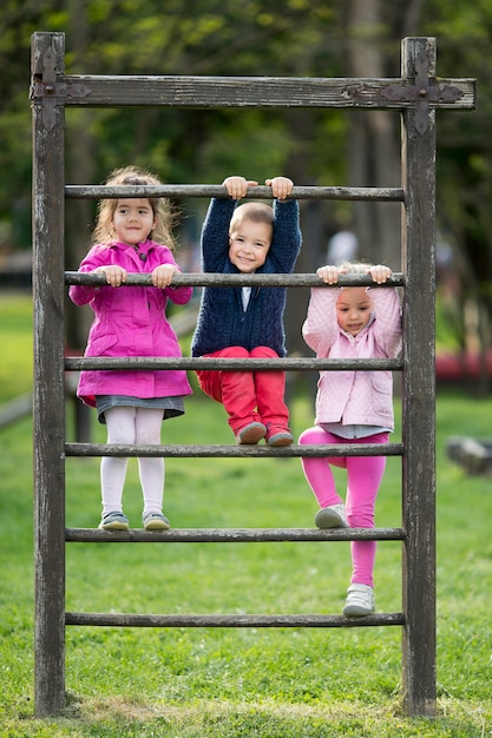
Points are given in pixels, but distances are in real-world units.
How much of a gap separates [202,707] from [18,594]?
4.25 metres

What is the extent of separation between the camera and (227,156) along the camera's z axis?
44.5 metres

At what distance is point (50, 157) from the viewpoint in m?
8.85

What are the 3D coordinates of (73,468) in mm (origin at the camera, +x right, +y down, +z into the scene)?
(-1643, 951, 23625)

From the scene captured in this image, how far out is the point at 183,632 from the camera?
12023 mm

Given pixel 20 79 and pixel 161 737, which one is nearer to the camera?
pixel 161 737

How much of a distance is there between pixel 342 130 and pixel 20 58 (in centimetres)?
2417

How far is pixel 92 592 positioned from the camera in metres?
13.6

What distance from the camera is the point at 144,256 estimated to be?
374 inches

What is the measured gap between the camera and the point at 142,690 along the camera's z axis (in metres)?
9.77

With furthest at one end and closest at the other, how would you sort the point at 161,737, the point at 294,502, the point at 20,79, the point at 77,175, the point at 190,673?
the point at 77,175
the point at 20,79
the point at 294,502
the point at 190,673
the point at 161,737

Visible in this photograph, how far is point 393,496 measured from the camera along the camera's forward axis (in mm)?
20250

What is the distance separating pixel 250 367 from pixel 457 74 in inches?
1104

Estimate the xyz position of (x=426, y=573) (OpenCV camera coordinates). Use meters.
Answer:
(0.66, 0.75, 9.05)

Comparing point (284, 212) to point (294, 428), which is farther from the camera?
point (294, 428)

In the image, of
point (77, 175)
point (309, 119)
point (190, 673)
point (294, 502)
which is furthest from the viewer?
point (309, 119)

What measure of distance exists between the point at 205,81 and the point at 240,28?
86.3ft

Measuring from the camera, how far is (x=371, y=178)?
37.2 meters

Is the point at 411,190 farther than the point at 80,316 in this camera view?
No

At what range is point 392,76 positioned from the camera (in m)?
37.7

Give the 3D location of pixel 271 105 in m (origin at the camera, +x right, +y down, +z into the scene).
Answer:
(0.09, -0.94, 8.84)

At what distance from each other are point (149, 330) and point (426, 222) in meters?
1.12

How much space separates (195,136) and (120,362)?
35.7m
